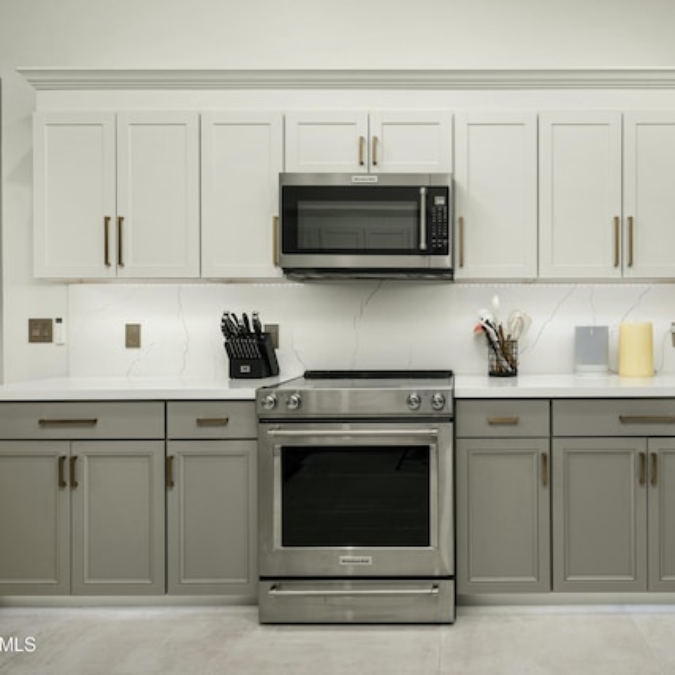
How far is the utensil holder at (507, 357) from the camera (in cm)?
309.8
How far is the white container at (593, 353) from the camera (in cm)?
316.6
